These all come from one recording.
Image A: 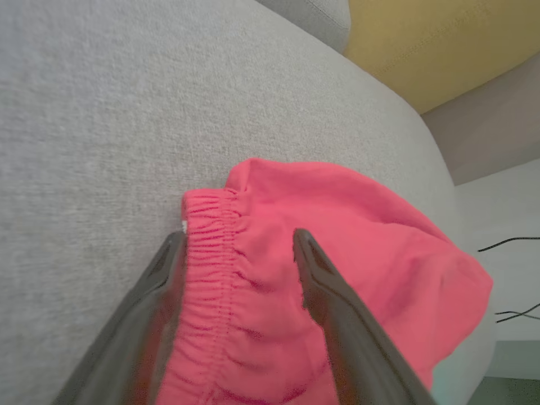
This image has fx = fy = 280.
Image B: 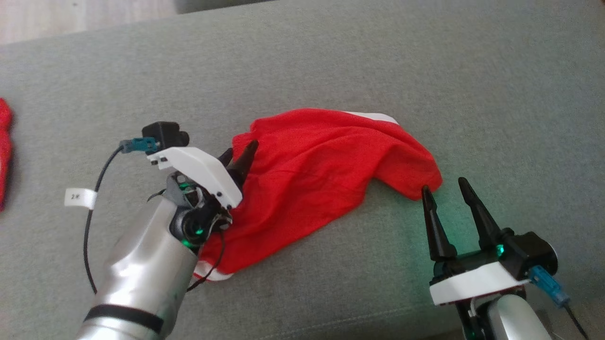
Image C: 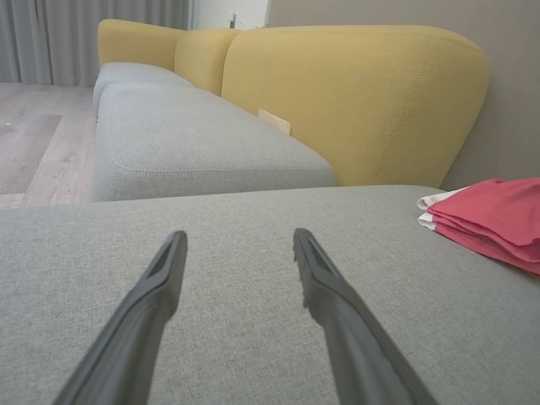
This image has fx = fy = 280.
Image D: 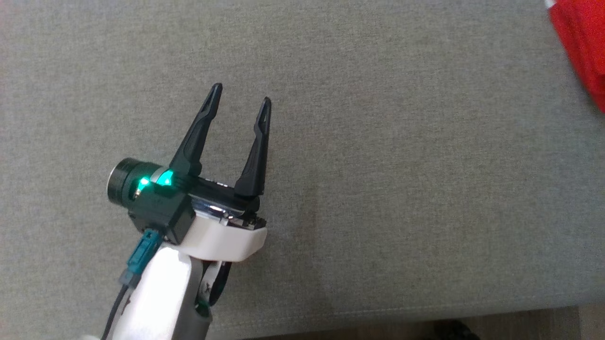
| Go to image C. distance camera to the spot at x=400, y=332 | 8.0 inches |
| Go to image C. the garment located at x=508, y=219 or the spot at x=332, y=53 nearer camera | the garment located at x=508, y=219 |
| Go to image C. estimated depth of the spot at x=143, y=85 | 44.9 inches |
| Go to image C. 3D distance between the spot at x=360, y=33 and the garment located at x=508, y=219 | 24.3 inches |
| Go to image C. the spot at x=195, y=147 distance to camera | 22.8 inches |
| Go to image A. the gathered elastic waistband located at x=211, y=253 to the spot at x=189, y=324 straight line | 1.2 inches |
